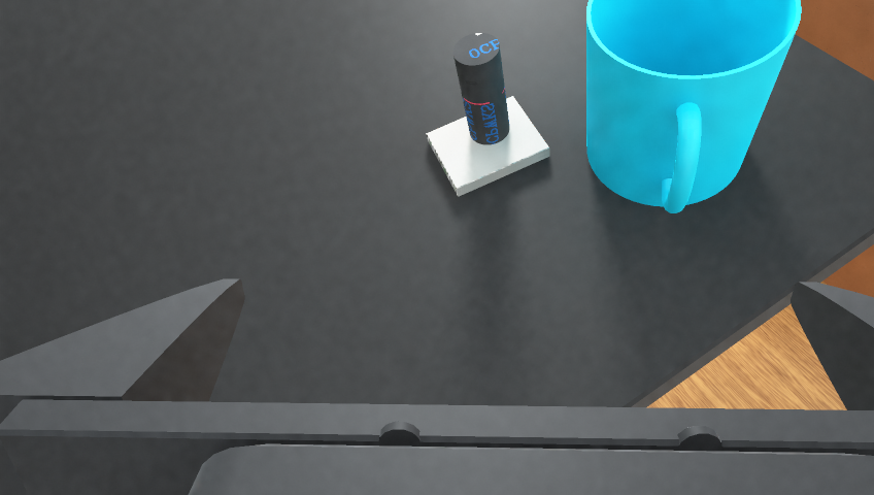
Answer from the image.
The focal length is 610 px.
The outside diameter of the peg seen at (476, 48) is 27 mm.
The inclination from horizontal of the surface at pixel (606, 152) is 89°.
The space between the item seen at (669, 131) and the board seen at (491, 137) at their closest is 23 mm.
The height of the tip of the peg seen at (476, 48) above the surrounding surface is 67 mm.
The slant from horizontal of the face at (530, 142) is 0°.
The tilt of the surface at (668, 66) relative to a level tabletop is 89°.
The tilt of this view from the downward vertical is 33°.
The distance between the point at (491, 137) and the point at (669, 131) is 119 mm.
